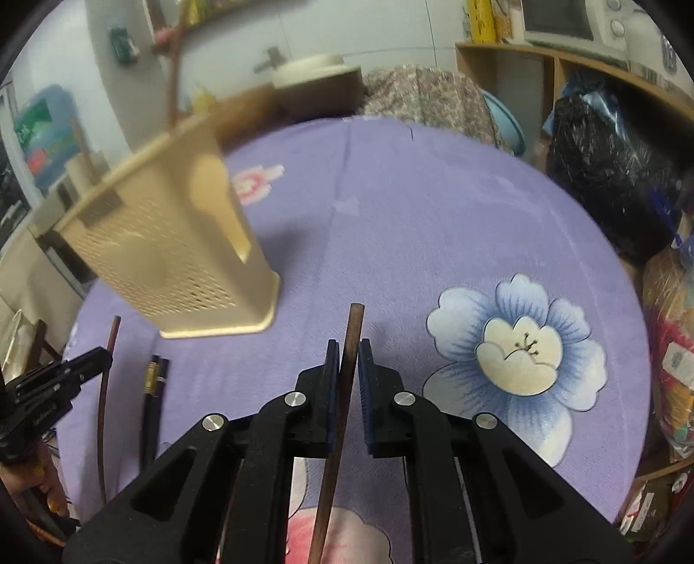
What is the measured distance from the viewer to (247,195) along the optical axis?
0.370 meters

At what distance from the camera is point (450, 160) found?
1.028ft

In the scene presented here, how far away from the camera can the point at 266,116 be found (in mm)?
692

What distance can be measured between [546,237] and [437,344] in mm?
156

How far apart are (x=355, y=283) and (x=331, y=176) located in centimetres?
19.6

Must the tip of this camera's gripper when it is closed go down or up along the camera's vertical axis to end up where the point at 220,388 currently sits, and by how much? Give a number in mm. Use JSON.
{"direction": "down", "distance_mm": 46}

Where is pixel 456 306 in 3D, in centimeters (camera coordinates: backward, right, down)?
(-18.1, 7.8, 1.9)

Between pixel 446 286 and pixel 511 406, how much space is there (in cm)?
10.1

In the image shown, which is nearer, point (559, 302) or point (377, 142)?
point (559, 302)

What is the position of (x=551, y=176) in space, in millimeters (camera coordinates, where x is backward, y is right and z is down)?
(-464, 485, -246)

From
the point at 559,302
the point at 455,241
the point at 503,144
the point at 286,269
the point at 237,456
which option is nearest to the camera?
the point at 237,456

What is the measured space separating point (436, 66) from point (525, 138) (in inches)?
18.98

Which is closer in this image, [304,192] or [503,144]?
[304,192]

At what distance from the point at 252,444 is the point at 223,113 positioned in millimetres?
831

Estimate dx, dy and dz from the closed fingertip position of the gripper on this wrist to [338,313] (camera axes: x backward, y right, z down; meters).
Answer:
(-0.070, -0.008, -0.011)

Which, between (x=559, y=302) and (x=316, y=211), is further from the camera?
(x=316, y=211)

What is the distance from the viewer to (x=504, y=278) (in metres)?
0.185

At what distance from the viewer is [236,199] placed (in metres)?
0.171

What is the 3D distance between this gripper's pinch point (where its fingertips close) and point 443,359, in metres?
0.069

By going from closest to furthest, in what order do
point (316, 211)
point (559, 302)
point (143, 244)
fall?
point (143, 244) → point (559, 302) → point (316, 211)

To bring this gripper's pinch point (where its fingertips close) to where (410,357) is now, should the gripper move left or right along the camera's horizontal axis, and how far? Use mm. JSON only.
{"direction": "right", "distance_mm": 39}

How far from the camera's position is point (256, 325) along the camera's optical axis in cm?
20.0

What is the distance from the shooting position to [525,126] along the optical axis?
2.471 ft

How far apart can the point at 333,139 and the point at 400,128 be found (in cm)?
12.2

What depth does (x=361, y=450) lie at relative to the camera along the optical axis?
0.132 metres

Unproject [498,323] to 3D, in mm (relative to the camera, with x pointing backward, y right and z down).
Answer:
(-164, 105, 30)

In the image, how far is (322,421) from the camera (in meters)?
0.066
